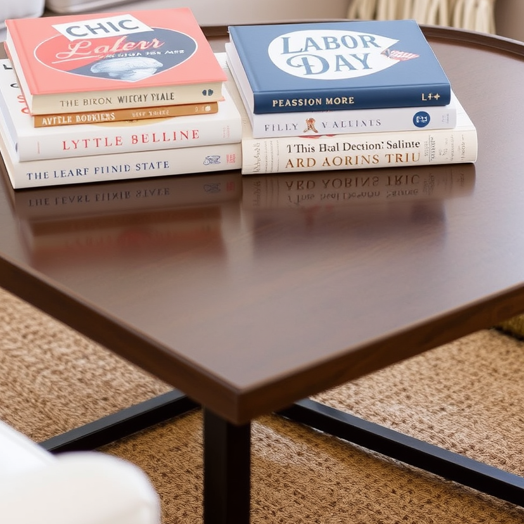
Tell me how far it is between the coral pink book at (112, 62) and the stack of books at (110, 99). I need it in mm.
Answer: about 67 millimetres
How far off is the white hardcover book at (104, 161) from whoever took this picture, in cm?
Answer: about 174.3 centimetres
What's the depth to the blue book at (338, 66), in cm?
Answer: about 181.5 centimetres
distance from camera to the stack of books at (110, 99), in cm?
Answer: about 174.4 centimetres
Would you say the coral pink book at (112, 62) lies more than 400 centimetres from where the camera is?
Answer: no
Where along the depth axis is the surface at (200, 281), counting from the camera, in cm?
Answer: about 159.0 centimetres
